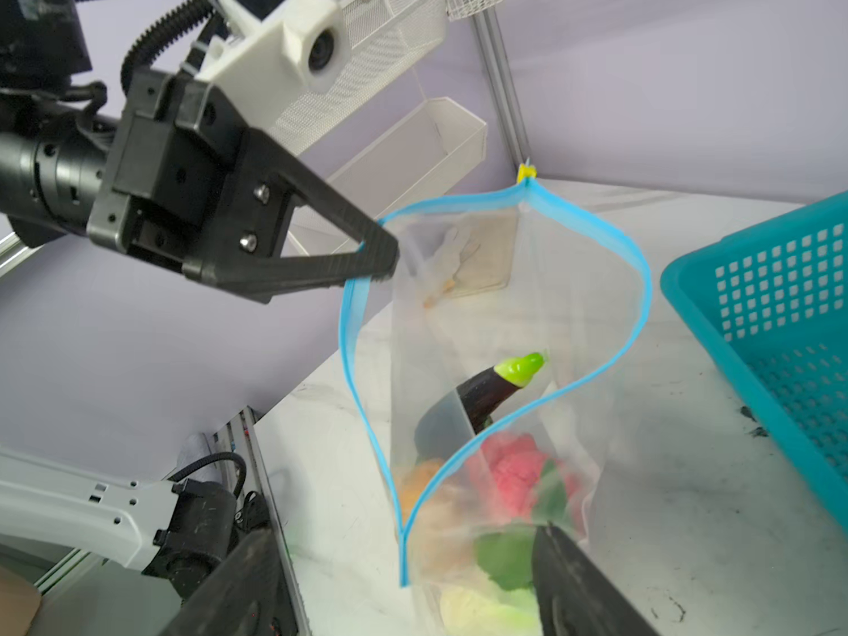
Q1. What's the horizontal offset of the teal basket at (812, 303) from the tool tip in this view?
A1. right 37.2 cm

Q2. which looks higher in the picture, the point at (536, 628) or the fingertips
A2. the fingertips

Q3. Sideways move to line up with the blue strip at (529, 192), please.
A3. right 7.0 cm

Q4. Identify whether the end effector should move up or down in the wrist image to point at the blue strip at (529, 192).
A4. up

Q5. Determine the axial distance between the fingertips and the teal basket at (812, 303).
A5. ~24.8 cm

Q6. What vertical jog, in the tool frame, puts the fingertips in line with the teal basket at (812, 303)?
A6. down 4.7 cm

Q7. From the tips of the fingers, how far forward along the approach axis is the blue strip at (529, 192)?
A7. ~14.6 cm

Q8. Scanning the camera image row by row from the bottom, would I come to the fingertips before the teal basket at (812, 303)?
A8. yes

